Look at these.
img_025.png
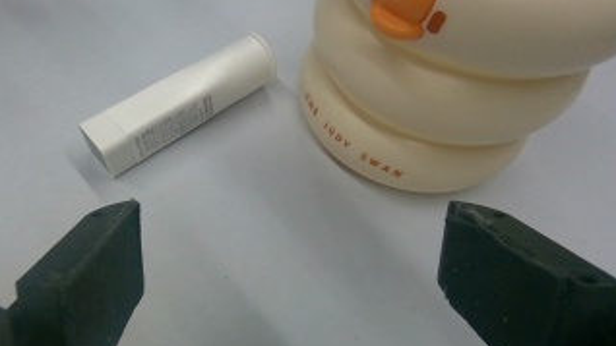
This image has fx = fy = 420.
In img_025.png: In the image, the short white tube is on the left.
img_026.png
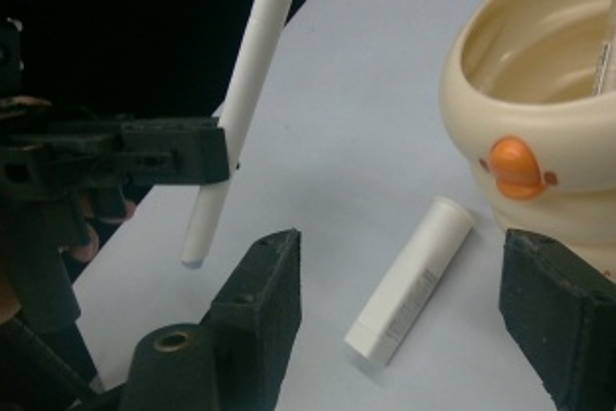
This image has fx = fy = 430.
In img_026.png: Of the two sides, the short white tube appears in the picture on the right.
